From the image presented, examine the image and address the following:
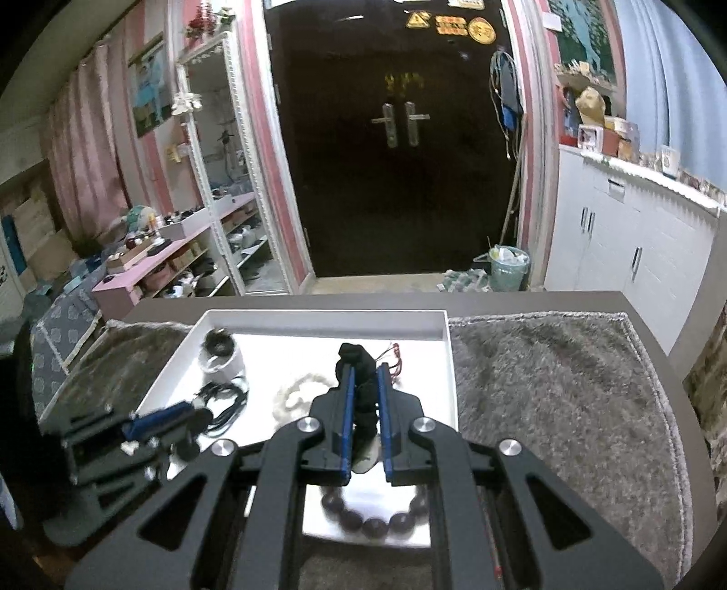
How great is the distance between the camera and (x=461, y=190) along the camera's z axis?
4.989ft

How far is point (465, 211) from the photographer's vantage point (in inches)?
62.72

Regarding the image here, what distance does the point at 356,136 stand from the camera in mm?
1435

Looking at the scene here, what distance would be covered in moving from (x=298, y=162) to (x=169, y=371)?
63.38 inches

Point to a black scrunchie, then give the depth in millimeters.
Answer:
(352, 352), 123 millimeters

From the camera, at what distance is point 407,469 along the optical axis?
0.07 meters

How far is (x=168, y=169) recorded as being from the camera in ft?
4.36

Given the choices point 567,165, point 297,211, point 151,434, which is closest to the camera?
point 151,434

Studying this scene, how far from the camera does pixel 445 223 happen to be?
166.2 centimetres

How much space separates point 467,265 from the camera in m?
1.80

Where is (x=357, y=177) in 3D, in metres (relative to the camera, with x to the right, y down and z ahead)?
(-0.041, -0.735, 1.585)

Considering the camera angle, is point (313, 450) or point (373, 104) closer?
point (313, 450)

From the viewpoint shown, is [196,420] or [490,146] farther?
[490,146]

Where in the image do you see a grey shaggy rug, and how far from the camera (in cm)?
(568, 400), 21.2 cm

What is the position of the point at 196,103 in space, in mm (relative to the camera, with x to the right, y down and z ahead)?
(-967, -1124, 1094)

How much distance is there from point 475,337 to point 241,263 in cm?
182.5

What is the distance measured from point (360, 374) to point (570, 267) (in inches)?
55.84

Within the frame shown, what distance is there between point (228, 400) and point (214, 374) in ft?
0.11

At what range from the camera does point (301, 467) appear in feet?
0.21
